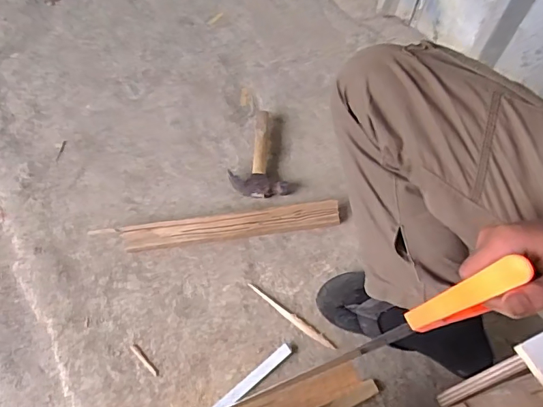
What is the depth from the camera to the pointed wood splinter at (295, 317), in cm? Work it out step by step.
Edge pixels: (247, 283), (334, 349)
Physical size across the view ≈ 19.7 cm
Size in pixels = √((334 − 247)² + (349 − 283)²) = 109 px
Focal length ≈ 420 px
Distance from the camera = focal length × physical size / size in pixels = 420 × 19.7 / 109 = 75.9 cm
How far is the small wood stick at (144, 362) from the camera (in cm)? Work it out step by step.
Edge pixels: (131, 344), (157, 376)
Physical size across the view ≈ 7.1 cm
Size in pixels = √((157 − 131)² + (376 − 344)²) = 41 px
Distance from the camera = focal length × physical size / size in pixels = 420 × 7.1 / 41 = 72.7 cm
